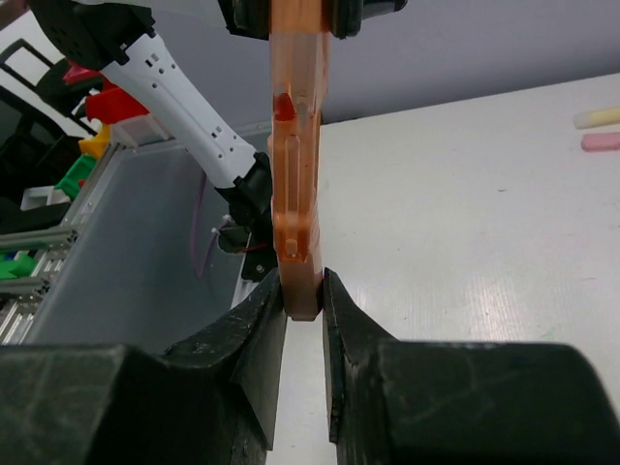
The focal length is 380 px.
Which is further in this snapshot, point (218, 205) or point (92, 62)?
point (218, 205)

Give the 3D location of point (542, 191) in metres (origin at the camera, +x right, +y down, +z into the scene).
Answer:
(0.320, -0.055, 0.535)

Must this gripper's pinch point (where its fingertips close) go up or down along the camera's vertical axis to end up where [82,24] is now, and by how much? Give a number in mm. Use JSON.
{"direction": "up", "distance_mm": 210}

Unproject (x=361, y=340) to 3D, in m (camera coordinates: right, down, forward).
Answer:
(0.009, 0.023, 0.081)

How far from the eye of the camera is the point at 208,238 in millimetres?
680

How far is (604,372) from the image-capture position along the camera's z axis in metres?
0.392

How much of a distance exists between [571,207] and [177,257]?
61.9 centimetres

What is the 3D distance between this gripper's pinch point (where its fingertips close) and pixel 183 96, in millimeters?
371

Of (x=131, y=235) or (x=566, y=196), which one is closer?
(x=566, y=196)

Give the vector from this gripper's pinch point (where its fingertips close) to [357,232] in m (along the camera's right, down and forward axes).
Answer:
(0.068, -0.016, 0.444)

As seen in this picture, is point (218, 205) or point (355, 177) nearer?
point (355, 177)

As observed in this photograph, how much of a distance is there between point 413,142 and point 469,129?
0.312ft

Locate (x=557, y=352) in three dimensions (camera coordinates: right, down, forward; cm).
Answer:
(2.1, 1.1, 3.4)

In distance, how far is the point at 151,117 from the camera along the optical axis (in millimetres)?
866

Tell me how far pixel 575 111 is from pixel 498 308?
0.366 m

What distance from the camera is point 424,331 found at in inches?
18.64

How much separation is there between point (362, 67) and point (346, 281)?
0.408m

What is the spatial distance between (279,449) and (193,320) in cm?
23.8

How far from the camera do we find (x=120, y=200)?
0.834 m

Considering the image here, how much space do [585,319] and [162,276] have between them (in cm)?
62.1

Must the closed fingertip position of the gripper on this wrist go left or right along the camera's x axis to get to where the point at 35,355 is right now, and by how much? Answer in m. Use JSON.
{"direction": "left", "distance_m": 0.020}

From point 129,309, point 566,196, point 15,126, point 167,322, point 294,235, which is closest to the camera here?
point 294,235

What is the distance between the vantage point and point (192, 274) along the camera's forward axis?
2.113ft

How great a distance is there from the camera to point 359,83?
73.0cm

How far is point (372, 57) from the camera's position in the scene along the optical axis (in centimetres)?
68.5

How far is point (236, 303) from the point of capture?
1.904 feet

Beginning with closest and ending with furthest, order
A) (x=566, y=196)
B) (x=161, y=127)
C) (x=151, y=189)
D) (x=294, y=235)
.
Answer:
(x=294, y=235)
(x=566, y=196)
(x=151, y=189)
(x=161, y=127)
